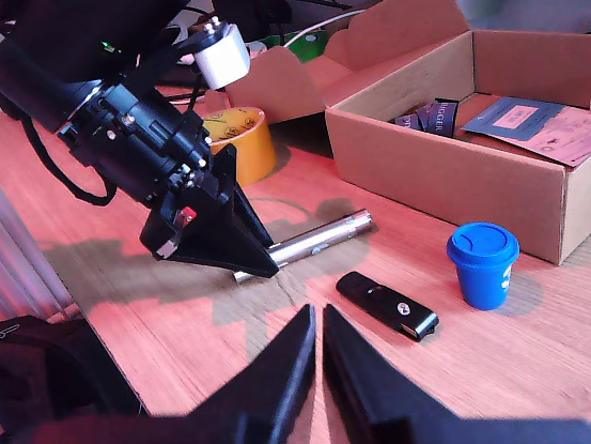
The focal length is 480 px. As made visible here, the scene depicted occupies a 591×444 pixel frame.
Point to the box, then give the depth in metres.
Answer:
[442, 172], 0.326 metres

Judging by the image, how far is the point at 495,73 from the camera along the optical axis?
483 mm

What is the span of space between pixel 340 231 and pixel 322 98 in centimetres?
12.8

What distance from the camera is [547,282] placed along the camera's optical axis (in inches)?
11.23

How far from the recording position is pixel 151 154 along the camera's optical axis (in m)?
0.286

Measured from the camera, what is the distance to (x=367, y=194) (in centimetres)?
40.9

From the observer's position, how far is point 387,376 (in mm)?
91

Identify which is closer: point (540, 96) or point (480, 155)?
point (480, 155)

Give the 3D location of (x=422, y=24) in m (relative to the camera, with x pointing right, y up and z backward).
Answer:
(0.137, 0.213, -0.519)

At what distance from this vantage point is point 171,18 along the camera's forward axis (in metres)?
0.256

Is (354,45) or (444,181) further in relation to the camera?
(354,45)

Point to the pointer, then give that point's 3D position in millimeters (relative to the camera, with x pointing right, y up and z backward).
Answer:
(320, 239), at (18, -13, -354)

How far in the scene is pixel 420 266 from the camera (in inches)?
12.67

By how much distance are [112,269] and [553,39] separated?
42.7cm

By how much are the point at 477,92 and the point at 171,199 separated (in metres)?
0.373

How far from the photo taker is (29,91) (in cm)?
26.3

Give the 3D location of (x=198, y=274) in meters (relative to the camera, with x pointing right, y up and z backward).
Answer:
(-0.074, -0.040, -0.375)

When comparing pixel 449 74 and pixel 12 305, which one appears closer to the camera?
pixel 449 74

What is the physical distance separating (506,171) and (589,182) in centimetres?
4.5
